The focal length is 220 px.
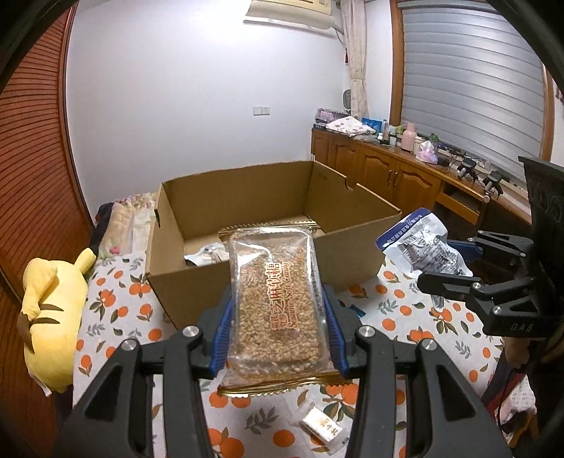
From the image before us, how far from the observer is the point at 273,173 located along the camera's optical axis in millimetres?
405

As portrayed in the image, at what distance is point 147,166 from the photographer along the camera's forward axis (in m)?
1.68

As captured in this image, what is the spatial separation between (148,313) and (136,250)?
63.5cm

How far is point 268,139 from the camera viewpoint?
207.1 cm

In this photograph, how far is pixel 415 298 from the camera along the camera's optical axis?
0.935 feet

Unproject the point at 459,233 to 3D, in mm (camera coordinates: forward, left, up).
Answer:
(1087, -1201, 6)

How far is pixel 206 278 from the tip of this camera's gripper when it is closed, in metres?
0.08

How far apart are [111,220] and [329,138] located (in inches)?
76.69

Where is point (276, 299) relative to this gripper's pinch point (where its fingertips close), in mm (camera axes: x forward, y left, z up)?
(-26, 2, 2)

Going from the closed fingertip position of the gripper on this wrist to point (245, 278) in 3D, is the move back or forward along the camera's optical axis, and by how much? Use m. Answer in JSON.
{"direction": "back", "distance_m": 0.020}

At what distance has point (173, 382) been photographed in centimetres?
4.9

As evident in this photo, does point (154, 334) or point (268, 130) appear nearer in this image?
point (154, 334)

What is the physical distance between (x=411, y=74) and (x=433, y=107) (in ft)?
1.29

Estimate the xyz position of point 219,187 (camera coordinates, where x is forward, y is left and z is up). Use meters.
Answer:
(0.375, 0.111, 0.085)

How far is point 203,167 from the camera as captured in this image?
1954mm

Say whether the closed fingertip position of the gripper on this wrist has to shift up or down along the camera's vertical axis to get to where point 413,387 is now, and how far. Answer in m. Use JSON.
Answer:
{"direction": "down", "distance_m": 0.023}

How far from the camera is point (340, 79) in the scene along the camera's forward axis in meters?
1.94

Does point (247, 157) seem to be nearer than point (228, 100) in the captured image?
No

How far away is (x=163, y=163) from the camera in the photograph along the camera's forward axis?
174.1cm

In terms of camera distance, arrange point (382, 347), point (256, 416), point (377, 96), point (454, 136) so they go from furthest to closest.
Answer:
1. point (377, 96)
2. point (454, 136)
3. point (256, 416)
4. point (382, 347)

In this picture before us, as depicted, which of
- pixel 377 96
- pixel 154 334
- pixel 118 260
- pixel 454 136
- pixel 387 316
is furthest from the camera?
pixel 377 96

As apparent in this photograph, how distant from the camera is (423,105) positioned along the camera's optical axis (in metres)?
1.32

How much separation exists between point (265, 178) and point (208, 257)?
7.22 inches

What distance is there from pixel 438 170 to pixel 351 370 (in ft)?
4.82

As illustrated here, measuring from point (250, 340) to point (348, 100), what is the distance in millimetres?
2539

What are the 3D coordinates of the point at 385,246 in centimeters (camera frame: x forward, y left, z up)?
(16.9, -8.9, -1.0)

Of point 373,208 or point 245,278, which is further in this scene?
point 373,208
